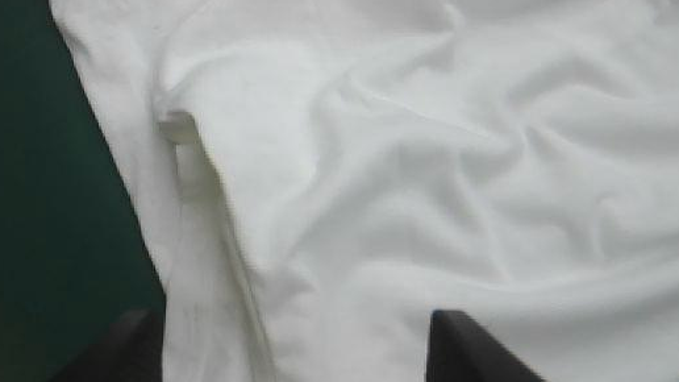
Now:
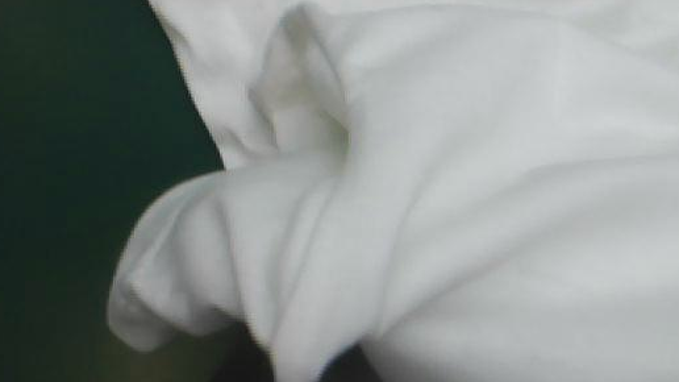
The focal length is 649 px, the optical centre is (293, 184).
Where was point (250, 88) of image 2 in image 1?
[143, 92]
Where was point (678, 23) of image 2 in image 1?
[477, 55]
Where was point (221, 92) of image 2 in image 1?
[115, 95]
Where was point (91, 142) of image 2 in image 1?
out of view
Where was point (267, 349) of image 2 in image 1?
on the gripper
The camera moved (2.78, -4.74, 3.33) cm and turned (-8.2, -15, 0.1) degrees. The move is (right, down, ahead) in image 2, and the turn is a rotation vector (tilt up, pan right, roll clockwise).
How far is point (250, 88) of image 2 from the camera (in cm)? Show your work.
In image 1: (143, 92)
Lens distortion: small
With the camera's turn undone = (143, 92) rotated by (8.2, 15, -0.1) degrees = (314, -2)
Shift in y = -2 - 88 = -90 px
Pixels from centre = -2 - 184 = -186 px
Depth = (focal length * move down - pixels from centre * move ahead) / shift = (649 * (-4.74) - (-186) * 3.33) / (-90) = (-3076.26 - (-619.38)) / (-90) = -2456.88 / (-90) = 27.3 cm
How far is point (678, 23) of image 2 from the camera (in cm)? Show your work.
In image 1: (477, 55)
Lens distortion: small
With the camera's turn undone = (477, 55) rotated by (8.2, 15, -0.1) degrees = (694, -69)
Shift in y = -69 - 23 = -92 px
Pixels from centre = -69 - 184 = -253 px
Depth = (focal length * move down - pixels from centre * move ahead) / shift = (649 * (-4.74) - (-253) * 3.33) / (-92) = (-3076.26 - (-842.49)) / (-92) = -2233.77 / (-92) = 24.3 cm
